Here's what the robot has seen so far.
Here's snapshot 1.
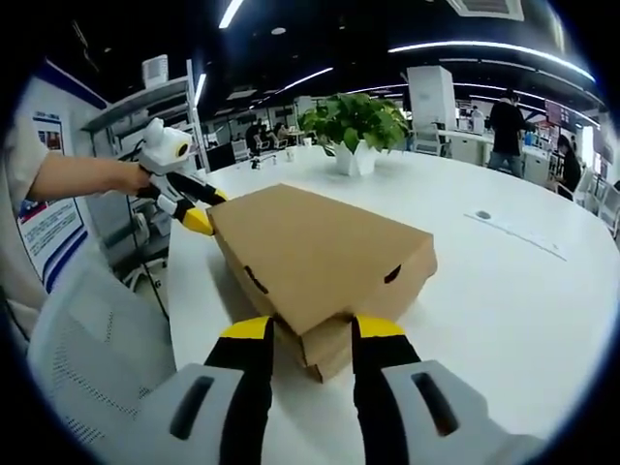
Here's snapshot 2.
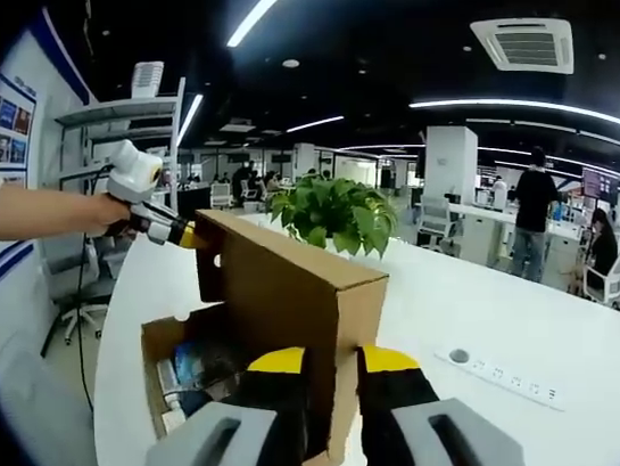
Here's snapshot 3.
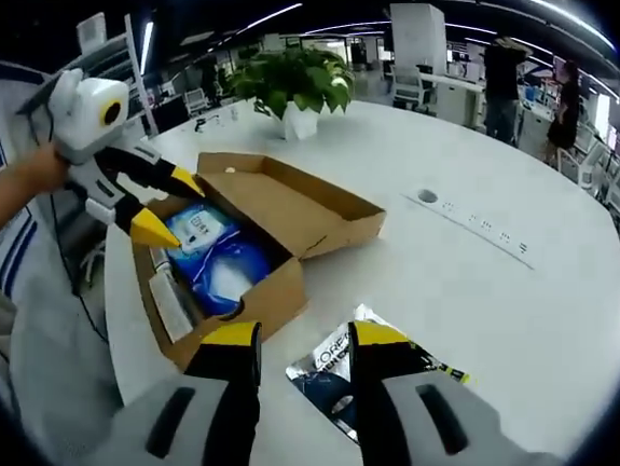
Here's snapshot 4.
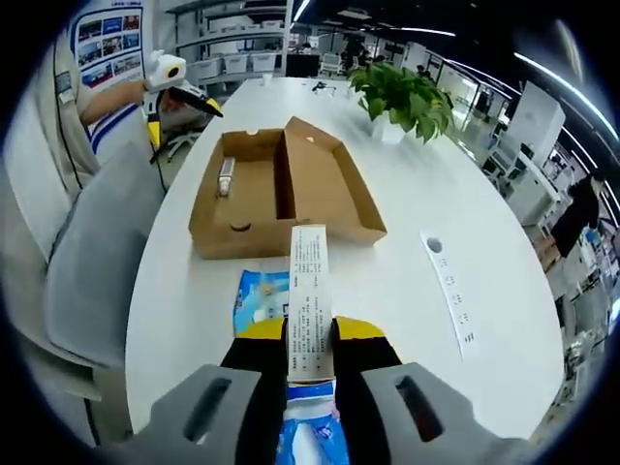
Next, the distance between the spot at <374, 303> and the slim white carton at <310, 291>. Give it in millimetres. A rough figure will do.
205 mm
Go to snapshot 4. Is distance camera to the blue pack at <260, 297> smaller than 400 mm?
yes
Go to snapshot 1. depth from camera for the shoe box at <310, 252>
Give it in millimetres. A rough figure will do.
158 mm
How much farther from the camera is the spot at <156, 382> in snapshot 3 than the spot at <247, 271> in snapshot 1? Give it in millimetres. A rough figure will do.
43 mm
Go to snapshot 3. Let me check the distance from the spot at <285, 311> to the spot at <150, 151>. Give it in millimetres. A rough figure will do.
232 mm
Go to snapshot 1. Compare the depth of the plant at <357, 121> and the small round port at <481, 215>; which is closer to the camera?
the small round port
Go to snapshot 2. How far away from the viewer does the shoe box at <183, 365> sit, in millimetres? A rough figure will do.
292 mm
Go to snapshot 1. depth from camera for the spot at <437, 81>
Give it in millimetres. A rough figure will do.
3368 mm
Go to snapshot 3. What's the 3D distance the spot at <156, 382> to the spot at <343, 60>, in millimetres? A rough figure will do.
807 mm
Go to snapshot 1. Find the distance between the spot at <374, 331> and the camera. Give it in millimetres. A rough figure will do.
88 mm
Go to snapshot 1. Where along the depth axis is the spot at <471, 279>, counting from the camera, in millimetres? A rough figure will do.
213 mm
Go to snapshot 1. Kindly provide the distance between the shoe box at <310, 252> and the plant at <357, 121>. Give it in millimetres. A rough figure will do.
546 mm
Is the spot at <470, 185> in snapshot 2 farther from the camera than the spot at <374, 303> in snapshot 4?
yes
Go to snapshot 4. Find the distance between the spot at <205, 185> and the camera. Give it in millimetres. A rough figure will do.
322 mm
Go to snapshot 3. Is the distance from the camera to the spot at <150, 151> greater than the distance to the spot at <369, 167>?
no
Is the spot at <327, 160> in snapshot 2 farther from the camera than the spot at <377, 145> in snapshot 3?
yes
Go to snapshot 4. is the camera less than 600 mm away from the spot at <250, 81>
no
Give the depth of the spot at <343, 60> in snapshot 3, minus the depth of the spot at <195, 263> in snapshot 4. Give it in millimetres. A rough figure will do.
203 mm
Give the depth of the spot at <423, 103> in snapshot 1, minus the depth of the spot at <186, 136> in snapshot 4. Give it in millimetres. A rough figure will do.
2136 mm
